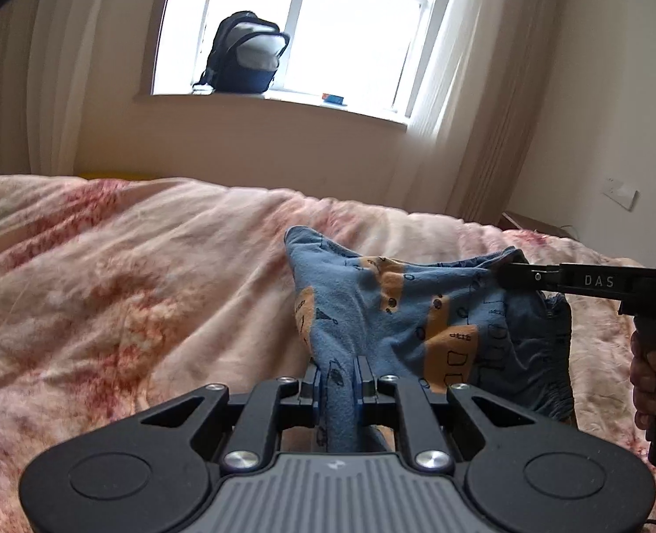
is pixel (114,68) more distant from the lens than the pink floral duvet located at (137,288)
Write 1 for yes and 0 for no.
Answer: 1
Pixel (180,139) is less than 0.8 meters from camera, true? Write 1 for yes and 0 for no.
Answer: 0
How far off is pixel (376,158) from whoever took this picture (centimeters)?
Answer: Somewhere near 154.6 centimeters.
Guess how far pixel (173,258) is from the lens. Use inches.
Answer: The camera is 10.6 inches from pixel (173,258).
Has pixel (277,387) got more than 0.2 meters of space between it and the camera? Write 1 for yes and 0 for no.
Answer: 0
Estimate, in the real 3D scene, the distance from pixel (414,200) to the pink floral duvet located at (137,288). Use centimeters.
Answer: Roughly 153.8 centimeters.
